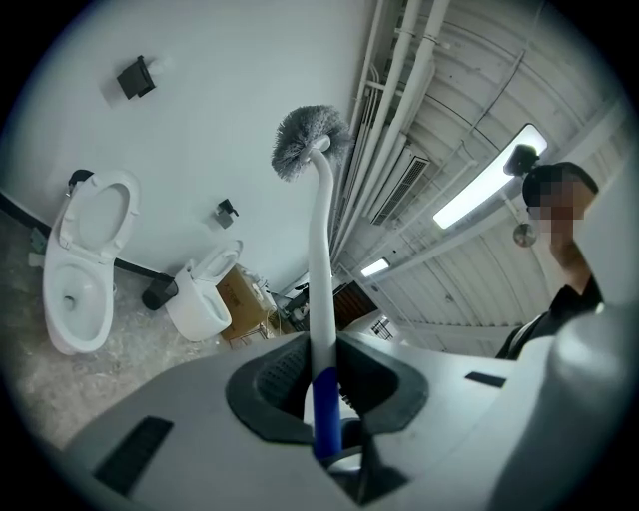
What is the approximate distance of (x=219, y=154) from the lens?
804mm

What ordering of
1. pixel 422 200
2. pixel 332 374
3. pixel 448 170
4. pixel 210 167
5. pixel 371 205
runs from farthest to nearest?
pixel 371 205
pixel 422 200
pixel 448 170
pixel 210 167
pixel 332 374

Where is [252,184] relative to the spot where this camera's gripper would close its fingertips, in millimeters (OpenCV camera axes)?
(-647, -711, 1112)

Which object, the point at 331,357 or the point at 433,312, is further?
the point at 433,312

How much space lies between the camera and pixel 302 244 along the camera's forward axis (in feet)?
10.198

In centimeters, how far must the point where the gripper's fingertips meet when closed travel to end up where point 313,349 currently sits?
2.4

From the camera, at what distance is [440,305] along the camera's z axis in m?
2.295

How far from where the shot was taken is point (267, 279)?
3236 millimetres

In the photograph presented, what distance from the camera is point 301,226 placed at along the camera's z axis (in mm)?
2500

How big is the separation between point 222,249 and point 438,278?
2.907 m

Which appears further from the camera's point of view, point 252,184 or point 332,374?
point 252,184

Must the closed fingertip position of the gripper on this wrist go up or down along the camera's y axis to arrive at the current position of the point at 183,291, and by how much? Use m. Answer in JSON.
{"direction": "down", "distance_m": 0.260}

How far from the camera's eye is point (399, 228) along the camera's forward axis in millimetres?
2143

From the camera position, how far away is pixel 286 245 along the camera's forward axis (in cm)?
265.7

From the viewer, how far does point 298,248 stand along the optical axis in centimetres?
311.9

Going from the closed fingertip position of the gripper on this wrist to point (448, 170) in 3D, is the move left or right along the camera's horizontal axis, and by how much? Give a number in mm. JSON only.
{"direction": "right", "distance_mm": 1238}

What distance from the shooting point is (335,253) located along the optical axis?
405.4 cm

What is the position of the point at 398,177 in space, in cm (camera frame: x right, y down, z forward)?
(81.4, -84.8, 140.3)

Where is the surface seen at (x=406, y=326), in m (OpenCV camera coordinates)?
(2.313, 1.941, 3.608)

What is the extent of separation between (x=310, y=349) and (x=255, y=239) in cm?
202.3

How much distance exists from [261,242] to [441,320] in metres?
3.659

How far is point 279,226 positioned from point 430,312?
10.990ft

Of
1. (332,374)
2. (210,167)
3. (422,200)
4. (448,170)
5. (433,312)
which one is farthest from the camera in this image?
(433,312)

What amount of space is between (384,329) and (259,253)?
4.314 metres

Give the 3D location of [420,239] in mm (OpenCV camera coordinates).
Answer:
(1406, -248, 1932)

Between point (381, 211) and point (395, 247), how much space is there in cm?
85.5

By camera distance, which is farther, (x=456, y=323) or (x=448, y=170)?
(x=456, y=323)
